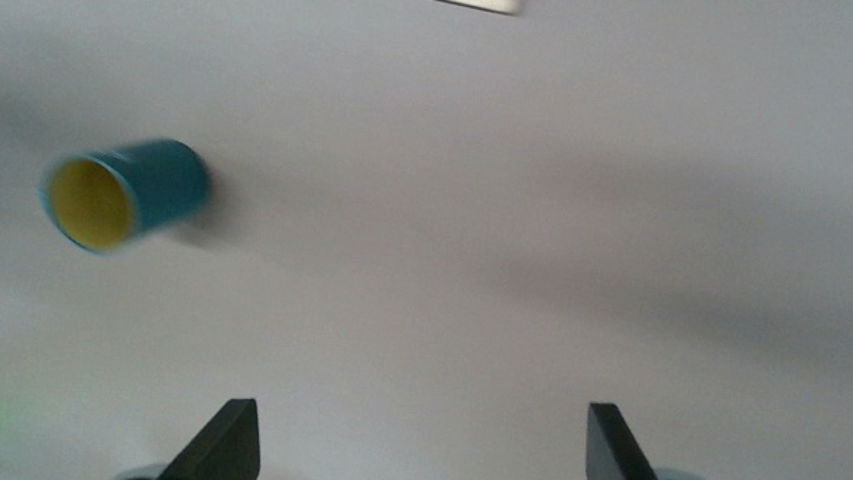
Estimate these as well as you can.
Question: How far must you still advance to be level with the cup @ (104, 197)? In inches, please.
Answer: 12.5

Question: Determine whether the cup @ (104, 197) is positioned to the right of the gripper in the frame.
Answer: Nope.

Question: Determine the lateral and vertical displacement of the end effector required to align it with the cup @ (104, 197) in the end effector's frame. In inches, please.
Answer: left by 11.6 and up by 1.4

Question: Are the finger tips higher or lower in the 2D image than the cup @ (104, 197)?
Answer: Lower.

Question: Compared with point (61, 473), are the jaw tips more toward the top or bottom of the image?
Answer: Top.

